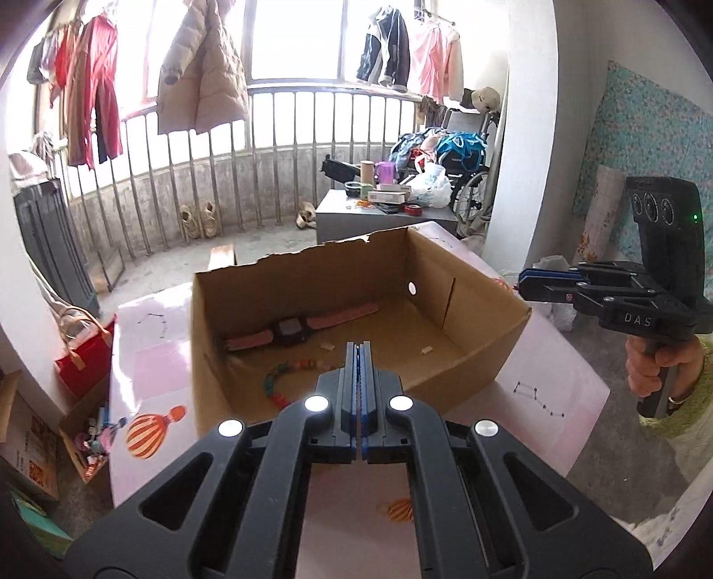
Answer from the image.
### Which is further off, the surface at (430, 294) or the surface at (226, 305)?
the surface at (430, 294)

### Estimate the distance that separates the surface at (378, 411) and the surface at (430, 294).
30.1 cm

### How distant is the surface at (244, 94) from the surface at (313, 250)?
140.3 cm

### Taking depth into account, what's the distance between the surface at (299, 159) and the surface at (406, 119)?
97.7 cm

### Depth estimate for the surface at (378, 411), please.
8.0 cm

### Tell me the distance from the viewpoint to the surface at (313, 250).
32.9 cm

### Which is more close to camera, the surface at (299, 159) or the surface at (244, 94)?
the surface at (244, 94)

